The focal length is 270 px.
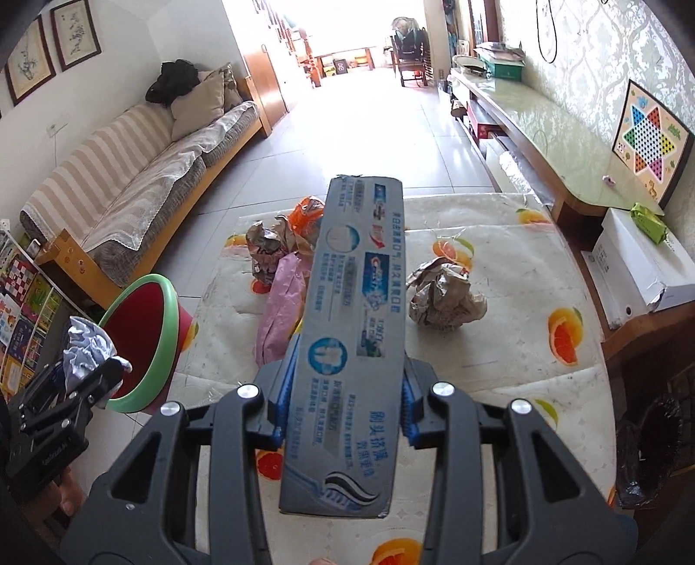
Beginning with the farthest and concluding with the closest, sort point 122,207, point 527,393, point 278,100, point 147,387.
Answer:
1. point 278,100
2. point 122,207
3. point 147,387
4. point 527,393

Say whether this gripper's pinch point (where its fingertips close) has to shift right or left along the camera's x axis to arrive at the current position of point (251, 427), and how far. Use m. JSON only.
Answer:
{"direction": "left", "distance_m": 0.028}

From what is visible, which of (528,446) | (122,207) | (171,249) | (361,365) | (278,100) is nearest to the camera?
(528,446)

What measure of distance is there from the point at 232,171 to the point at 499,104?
1.71 meters

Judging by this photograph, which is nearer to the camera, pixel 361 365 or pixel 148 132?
pixel 361 365

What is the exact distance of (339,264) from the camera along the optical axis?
0.10m

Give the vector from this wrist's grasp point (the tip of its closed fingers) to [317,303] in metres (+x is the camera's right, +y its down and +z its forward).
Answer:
(-0.011, -0.025, -0.033)

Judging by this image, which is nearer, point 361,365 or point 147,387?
point 361,365

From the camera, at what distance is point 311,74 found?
9.836ft

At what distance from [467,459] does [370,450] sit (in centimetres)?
3.4

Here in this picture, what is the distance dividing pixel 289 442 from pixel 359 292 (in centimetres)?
5.9

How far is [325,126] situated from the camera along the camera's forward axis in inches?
74.48

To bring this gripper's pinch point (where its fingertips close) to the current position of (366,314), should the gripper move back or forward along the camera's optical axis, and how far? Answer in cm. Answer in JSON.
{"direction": "back", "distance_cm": 3.5}

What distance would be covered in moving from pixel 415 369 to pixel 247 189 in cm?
159.4

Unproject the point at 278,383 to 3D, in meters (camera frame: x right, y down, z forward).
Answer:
(-0.023, 0.038, 0.083)

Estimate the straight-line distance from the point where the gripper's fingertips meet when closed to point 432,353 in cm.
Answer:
15.2

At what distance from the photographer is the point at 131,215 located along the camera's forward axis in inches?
33.77

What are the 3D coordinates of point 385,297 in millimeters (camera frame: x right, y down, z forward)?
(15, 9, 97)

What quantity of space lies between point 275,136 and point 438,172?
1463 mm

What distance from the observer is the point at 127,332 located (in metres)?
0.39

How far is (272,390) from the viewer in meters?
0.08

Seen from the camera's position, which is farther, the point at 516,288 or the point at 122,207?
the point at 122,207

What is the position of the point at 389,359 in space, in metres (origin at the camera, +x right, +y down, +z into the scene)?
(0.015, 0.030, 0.087)

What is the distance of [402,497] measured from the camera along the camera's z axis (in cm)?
16.5

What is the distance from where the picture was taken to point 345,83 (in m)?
2.94

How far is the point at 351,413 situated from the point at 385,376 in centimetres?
1.7

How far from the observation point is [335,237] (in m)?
0.11
